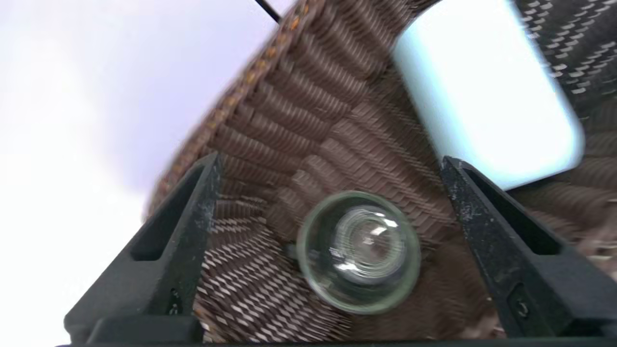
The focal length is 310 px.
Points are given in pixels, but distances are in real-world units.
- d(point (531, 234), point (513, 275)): 0.5 inches
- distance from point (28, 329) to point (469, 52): 16.5 inches
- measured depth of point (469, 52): 6.5 inches
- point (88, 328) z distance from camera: 2.4 inches
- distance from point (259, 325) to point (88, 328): 6.9 inches
